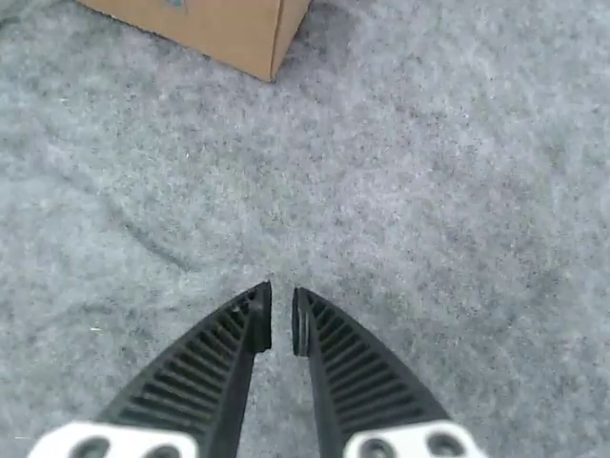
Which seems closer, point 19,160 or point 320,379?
point 320,379

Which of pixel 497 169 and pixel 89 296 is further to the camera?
pixel 497 169

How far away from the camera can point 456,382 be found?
6.04 inches

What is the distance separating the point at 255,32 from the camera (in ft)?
0.485

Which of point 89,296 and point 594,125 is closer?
point 89,296

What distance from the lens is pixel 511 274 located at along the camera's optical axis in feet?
0.555

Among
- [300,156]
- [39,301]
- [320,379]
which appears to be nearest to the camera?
[320,379]

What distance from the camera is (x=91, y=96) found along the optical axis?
6.52 inches

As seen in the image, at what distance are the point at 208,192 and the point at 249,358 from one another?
7.3cm

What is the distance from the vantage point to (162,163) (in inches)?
6.37

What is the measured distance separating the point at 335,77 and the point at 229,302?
0.112 metres

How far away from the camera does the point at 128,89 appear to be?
16.9cm

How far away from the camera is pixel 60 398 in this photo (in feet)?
0.438

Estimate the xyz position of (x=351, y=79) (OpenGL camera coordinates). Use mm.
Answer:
(16, 65, -186)

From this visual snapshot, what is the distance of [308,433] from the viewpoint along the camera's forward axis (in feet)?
0.464

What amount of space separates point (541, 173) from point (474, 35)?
0.241 ft

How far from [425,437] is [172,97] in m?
0.151

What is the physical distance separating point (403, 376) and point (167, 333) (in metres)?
0.084

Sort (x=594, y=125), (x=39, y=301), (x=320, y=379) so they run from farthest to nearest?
(x=594, y=125), (x=39, y=301), (x=320, y=379)

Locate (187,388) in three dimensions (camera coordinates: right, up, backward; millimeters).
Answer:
(-27, -34, -92)

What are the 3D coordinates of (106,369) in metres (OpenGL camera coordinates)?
(-0.066, -0.045, -0.138)

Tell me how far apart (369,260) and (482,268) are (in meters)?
0.045

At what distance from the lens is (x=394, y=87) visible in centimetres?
18.8
